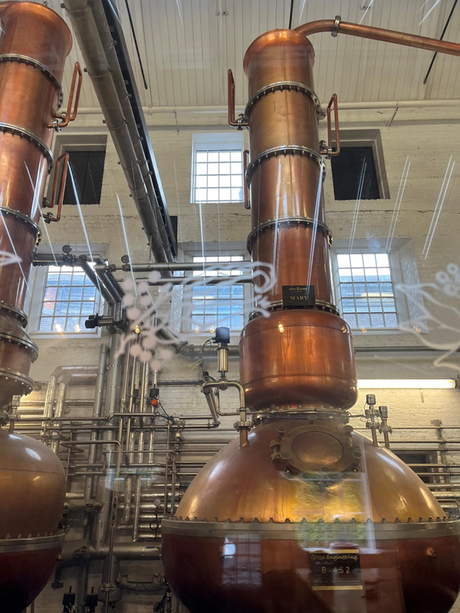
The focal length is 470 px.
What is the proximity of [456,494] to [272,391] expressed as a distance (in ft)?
13.2

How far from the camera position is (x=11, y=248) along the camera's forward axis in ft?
11.5

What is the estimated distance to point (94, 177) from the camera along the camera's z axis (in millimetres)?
8375

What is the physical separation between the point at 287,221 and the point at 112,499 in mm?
4045

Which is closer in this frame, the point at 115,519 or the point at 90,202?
the point at 115,519

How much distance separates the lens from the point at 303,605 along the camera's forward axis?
2.14 meters

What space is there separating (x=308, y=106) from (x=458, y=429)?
4.72 meters

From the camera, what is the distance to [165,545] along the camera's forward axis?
2752 millimetres

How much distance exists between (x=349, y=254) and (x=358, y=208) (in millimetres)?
812

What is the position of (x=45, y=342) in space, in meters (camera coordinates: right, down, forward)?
(-2.70, 0.52, 6.86)

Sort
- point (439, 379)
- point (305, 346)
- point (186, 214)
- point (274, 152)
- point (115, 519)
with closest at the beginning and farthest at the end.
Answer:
point (305, 346) → point (274, 152) → point (115, 519) → point (439, 379) → point (186, 214)

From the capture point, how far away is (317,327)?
3025mm

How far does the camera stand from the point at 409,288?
7.21 metres

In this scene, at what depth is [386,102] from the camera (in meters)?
8.43

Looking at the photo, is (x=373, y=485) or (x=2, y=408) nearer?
(x=373, y=485)

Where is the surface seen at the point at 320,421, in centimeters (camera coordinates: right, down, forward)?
(54, 70, 282)

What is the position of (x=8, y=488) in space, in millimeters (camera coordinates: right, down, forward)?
(-1424, 1172, 3012)

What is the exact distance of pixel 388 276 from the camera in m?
7.46

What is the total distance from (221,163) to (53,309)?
385cm

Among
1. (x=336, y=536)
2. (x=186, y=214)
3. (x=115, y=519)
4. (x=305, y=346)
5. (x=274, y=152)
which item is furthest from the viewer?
(x=186, y=214)

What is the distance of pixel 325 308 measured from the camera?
127 inches

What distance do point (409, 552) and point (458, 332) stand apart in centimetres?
512
